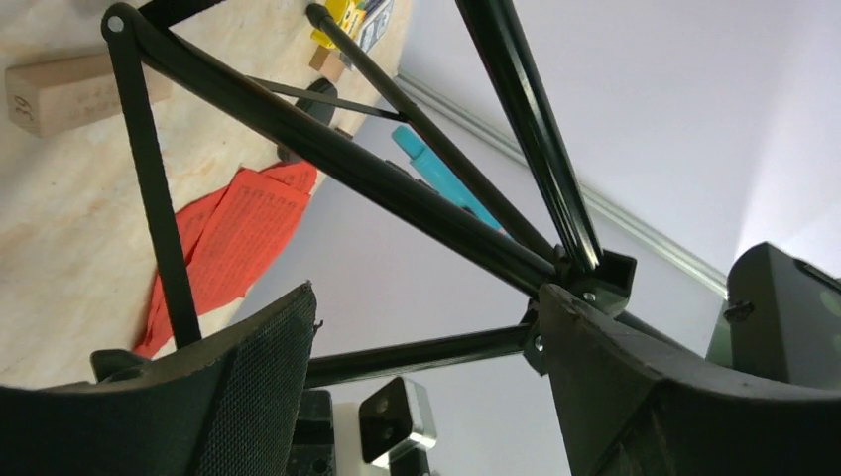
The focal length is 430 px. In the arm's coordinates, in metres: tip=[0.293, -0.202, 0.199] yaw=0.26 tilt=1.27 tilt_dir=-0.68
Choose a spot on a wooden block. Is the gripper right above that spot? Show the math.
Wooden block: at (62, 96)
Where the gripper would land: left of the image
Gap right in the image ~ -0.009 m (as if seen from straight overhead; perspective puts the point's pixel right of the landing spot)
Gap up in the image ~ -0.043 m
Image right, in the arm's axes = (cos(yaw), sin(yaw)) = (cos(0.26), sin(0.26)) = (0.966, 0.257)
Image up, in the arm's axes = (-sin(yaw), cos(yaw)) = (-0.257, 0.966)
Move = gap right * image right + gap up * image up = -0.009 * (0.966, 0.257) + (-0.043) * (-0.257, 0.966) = (0.002, -0.044) m
New position = tip + move = (0.293, -0.202) + (0.002, -0.044) = (0.295, -0.246) m
Distance to move = sqrt(0.002**2 + (-0.044)**2) = 0.044 m
Lined up (within 0.02 m)? 0.044 >= 0.02, so no
